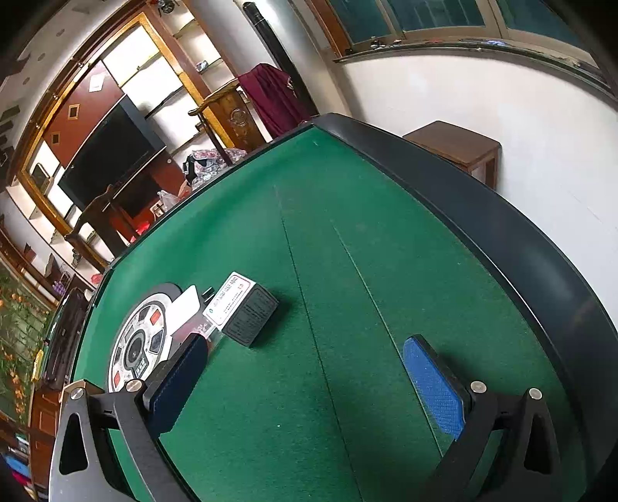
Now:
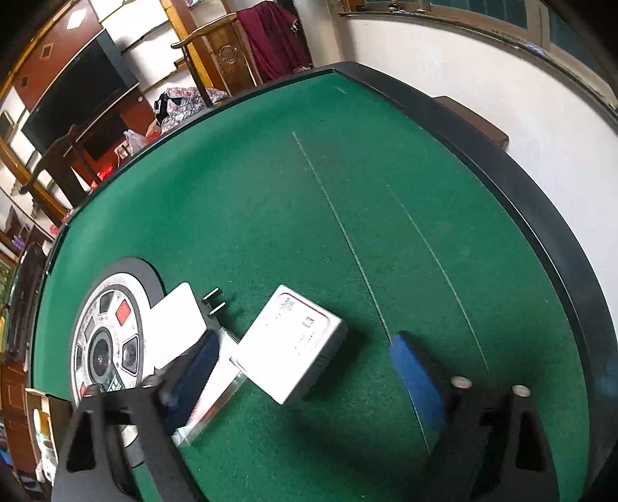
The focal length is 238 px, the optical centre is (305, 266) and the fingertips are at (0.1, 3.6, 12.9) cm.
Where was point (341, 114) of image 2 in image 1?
[311, 164]
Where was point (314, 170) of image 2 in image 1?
[281, 210]
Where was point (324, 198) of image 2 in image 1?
[285, 226]
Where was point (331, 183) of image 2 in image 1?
[292, 216]
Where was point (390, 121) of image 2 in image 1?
[347, 162]
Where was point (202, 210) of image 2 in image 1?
[211, 247]
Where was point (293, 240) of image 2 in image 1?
[260, 256]
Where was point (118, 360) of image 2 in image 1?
[147, 346]
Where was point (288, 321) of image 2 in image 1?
[232, 288]
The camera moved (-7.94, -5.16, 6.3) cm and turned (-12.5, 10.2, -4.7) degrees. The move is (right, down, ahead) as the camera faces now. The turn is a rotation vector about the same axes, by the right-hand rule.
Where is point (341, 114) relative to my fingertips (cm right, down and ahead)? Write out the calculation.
Same point in image 1: (311, 164)
Lens distortion: too large to triangulate
Depth by eye: about 24.2 cm
Right of the camera: about 4.4 cm
Down from the camera: about -18.3 cm
From the fingertips = (right, down, depth) - fingertips = (4.4, -18.3, 24.2) - (0.1, 3.6, 12.9) = (4.3, -21.9, 11.3) cm
Would closing now pinch that exact spot? no
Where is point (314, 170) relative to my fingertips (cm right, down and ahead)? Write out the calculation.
Same point in image 1: (281, 210)
Lens distortion: small
Corrected for the turn = (281, 210) rotated by (12.5, -10.2, 4.7) degrees = (241, 144)
Disparity in x = 241 - 314 = -73 px
Pixels from centre = 241 - 305 = -64 px
Depth = (focal length * move right - pixels from centre * move ahead) / disparity = (238 * (-7.94) - (-64) * 6.3) / (-73) = (-1889.72 - (-403.2)) / (-73) = -1486.52 / (-73) = 20.4 cm
Right of the camera: about 0.8 cm
Down from the camera: about -8.7 cm
From the fingertips = (right, down, depth) - fingertips = (0.8, -8.7, 20.4) - (0.1, 3.6, 12.9) = (0.7, -12.3, 7.5) cm
Would closing now pinch that exact spot? no
